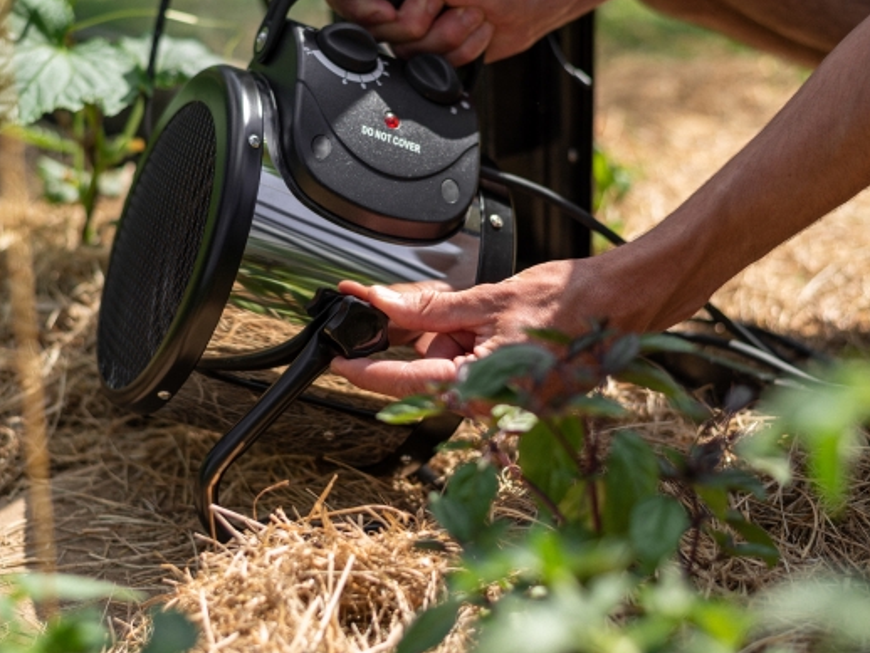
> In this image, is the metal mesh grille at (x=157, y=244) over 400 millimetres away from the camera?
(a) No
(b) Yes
(b) Yes
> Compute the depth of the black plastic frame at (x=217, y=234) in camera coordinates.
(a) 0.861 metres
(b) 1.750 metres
(a) 0.861 metres
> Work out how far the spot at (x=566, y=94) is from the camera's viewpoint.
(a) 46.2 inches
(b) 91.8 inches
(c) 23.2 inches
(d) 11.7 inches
(a) 46.2 inches
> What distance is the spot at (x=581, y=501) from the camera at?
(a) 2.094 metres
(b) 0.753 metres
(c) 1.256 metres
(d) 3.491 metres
(b) 0.753 metres
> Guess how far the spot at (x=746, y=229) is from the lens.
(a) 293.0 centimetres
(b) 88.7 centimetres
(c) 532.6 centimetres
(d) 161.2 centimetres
(b) 88.7 centimetres
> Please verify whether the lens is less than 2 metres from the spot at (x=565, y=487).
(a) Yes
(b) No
(a) Yes
